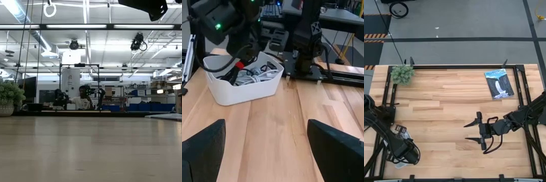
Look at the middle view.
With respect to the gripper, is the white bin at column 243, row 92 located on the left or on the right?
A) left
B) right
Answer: A
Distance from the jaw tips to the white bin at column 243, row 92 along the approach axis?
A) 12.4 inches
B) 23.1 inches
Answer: A
